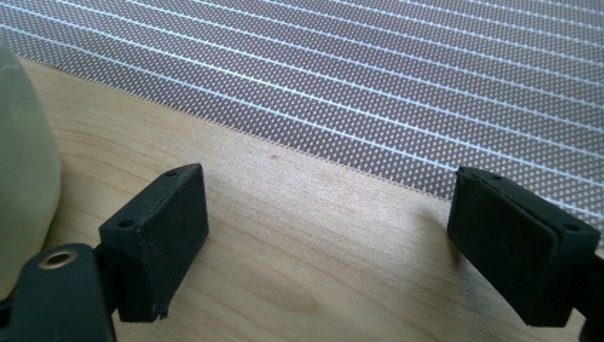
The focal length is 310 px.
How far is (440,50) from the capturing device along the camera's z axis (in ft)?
0.463

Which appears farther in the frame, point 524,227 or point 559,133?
point 559,133

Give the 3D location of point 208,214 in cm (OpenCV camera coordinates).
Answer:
(-3.2, 1.5, 10.6)

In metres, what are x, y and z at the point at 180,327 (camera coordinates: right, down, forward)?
(-0.036, 0.046, 0.091)

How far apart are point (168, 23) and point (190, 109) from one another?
0.184 feet

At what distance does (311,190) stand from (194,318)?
0.055m

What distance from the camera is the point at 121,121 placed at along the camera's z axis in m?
0.124

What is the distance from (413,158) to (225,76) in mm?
86

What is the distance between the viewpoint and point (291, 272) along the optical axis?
3.84 inches

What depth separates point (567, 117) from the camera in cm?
12.4

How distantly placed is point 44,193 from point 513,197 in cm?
12.7

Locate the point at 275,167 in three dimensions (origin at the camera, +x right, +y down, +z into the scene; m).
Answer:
(-0.009, -0.001, 0.115)

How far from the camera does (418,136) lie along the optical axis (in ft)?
0.395

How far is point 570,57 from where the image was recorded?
13.9 centimetres

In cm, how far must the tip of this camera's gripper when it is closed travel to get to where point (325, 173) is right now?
0.6

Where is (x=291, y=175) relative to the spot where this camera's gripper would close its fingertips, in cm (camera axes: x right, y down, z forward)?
(-1.2, -0.5, 0.1)

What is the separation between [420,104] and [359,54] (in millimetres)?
37

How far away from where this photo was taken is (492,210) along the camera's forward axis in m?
0.074

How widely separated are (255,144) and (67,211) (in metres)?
0.070

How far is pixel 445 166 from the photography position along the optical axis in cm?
11.4

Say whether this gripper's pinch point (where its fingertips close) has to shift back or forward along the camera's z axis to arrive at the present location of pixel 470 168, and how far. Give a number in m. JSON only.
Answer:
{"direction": "back", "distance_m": 0.025}

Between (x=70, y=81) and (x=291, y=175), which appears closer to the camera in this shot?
(x=291, y=175)

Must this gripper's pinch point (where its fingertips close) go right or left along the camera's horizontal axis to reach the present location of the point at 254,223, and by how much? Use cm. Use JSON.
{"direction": "left", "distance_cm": 2.5}

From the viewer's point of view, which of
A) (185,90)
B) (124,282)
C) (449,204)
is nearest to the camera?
(124,282)

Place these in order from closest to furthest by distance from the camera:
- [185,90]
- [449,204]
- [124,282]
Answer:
[124,282] → [449,204] → [185,90]

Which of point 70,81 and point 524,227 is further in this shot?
point 70,81

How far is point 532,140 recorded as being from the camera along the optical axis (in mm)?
119
